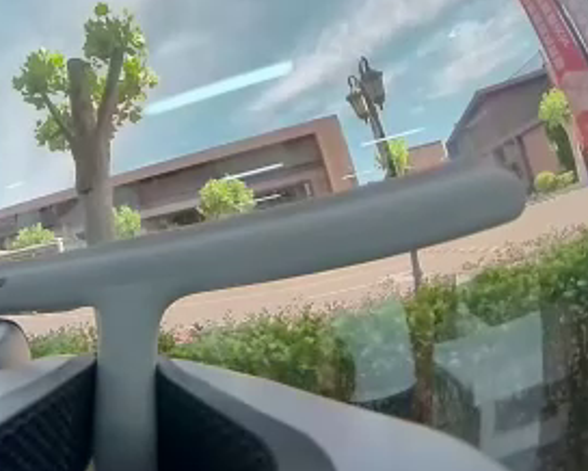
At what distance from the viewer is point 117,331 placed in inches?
3.64

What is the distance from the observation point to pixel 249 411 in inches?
2.97

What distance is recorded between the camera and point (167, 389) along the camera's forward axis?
0.285 ft

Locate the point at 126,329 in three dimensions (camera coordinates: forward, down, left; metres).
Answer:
(0.093, 0.032, 0.050)

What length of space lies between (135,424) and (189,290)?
1.79 inches

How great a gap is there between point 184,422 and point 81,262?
0.062m

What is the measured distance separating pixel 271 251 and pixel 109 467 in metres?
0.085

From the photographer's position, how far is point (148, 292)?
97 mm

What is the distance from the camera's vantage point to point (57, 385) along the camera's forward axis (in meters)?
0.065

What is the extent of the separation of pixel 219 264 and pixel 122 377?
4.7cm

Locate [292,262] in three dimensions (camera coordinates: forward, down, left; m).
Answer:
(0.105, 0.008, 0.000)

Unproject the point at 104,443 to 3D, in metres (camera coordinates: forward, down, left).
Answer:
(0.082, 0.068, 0.051)

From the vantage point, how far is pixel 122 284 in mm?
95

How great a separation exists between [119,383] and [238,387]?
0.037m

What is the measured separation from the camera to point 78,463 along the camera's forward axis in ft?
0.248

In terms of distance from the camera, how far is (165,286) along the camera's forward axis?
0.322 feet

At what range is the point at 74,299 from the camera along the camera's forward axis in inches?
3.67
